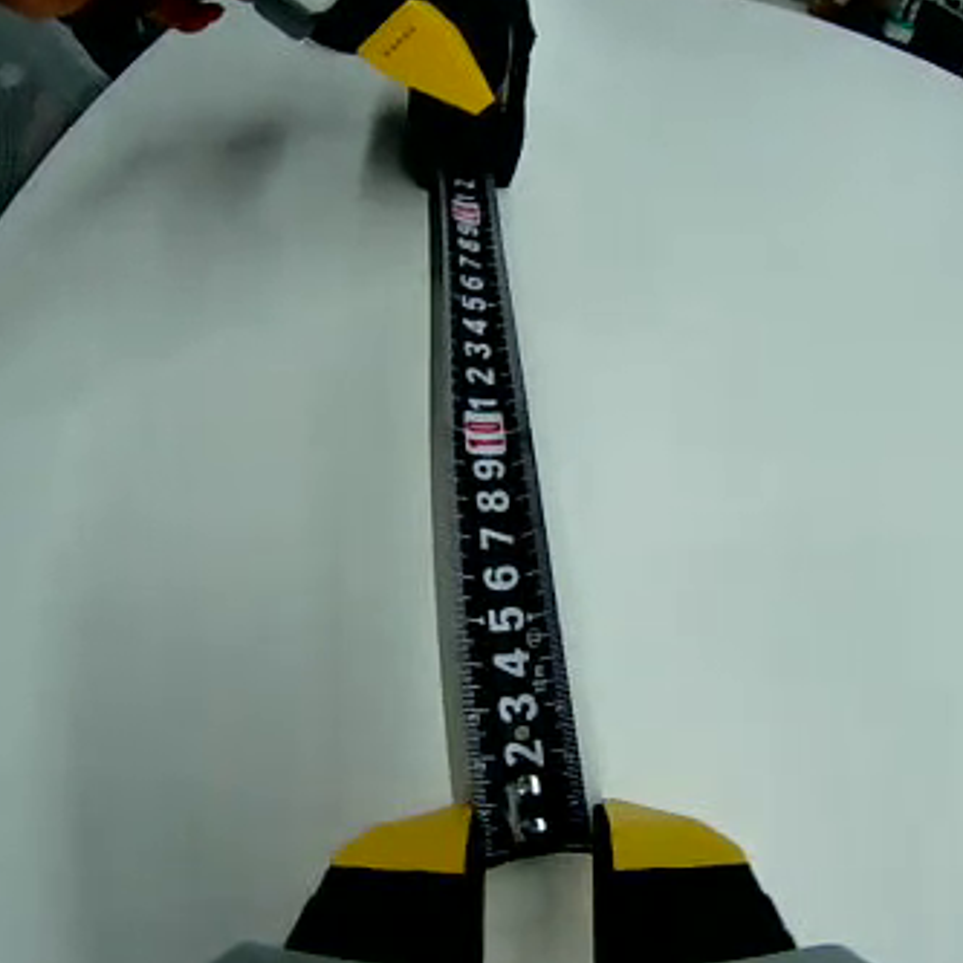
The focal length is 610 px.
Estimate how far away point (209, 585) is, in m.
0.14
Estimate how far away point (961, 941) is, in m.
0.12
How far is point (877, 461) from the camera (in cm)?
18.6
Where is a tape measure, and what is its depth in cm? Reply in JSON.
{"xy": [527, 799], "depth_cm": 11.2}
